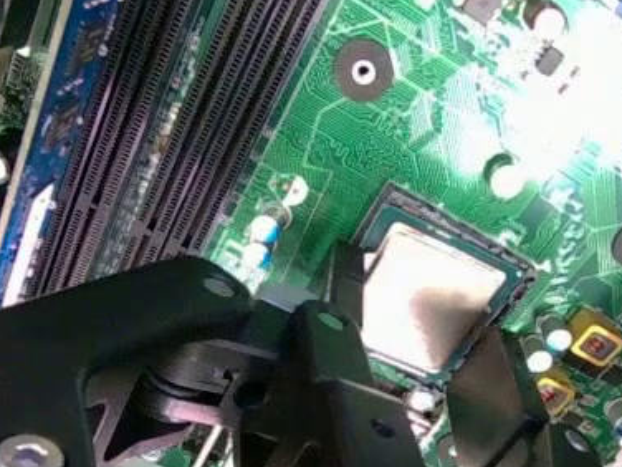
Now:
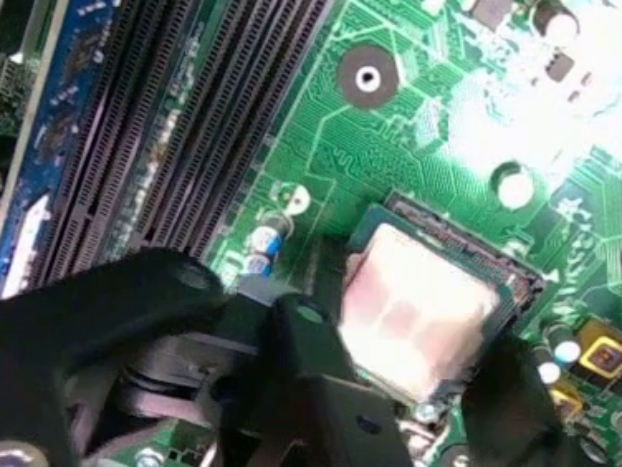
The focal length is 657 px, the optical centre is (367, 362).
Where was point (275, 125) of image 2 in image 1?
[274, 117]
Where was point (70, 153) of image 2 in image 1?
[75, 144]
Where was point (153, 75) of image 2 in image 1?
[155, 68]
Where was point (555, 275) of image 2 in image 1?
[546, 265]
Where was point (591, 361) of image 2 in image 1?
[582, 350]
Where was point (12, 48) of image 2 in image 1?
[20, 42]
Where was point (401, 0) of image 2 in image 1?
out of view
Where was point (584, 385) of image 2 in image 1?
[576, 373]
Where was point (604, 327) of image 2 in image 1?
[595, 316]
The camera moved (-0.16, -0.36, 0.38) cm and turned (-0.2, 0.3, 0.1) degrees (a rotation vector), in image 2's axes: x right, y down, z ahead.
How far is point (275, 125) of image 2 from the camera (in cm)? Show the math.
In image 1: (274, 117)
Lens distortion: small
Corrected for the turn = (274, 117) rotated by (0.2, -0.3, -0.1) degrees = (270, 114)
Parallax in y = 114 − 125 = -11 px
Pixels from centre = 114 − 362 = -248 px
Depth = (focal length × move down − pixels from centre × move ahead) ÷ parallax = (657 × (-0.36) − (-248) × 0.38) ÷ (-11) = (-236.52 − (-94.24)) ÷ (-11) = -142.28 ÷ (-11) = 12.9 cm
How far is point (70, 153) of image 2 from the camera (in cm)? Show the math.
In image 1: (75, 144)
Lens distortion: small
Corrected for the turn = (75, 144) rotated by (0.2, -0.3, -0.1) degrees = (70, 141)
Parallax in y = 141 − 153 = -12 px
Pixels from centre = 141 − 362 = -221 px
Depth = (focal length × move down − pixels from centre × move ahead) ÷ parallax = (657 × (-0.36) − (-221) × 0.38) ÷ (-12) = (-236.52 − (-83.98)) ÷ (-12) = -152.54 ÷ (-12) = 12.7 cm
